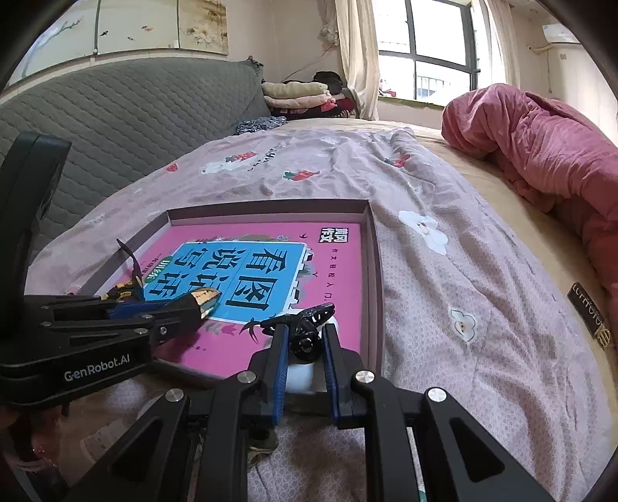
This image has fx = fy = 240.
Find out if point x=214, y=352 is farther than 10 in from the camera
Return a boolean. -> false
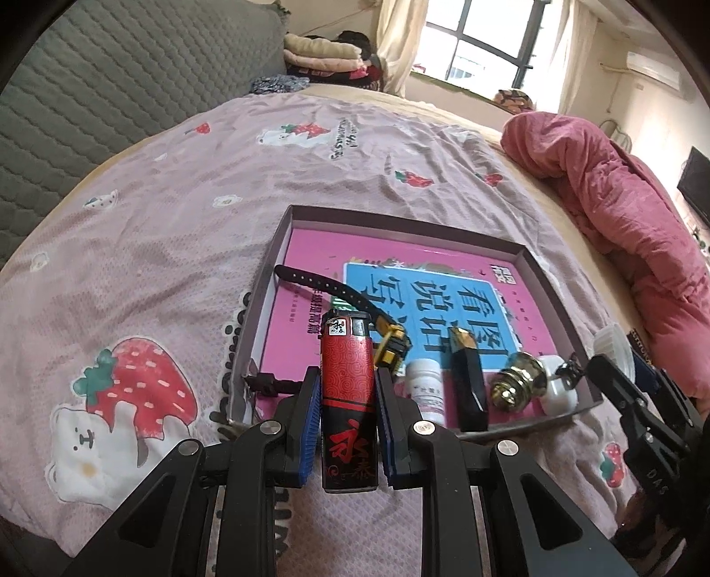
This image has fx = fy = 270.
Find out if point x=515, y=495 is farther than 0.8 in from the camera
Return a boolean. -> true
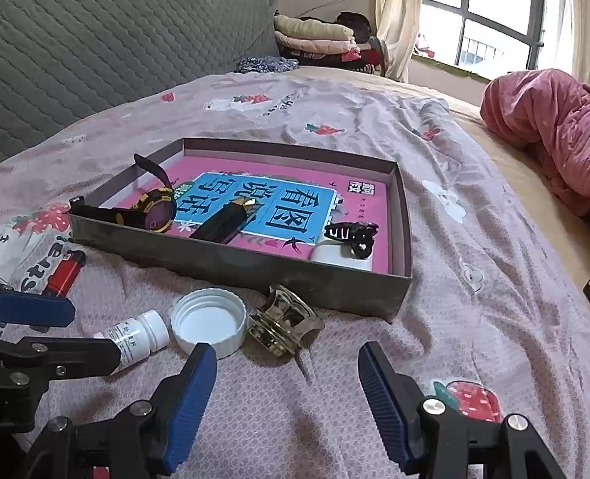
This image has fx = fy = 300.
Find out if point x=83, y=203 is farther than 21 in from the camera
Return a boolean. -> false
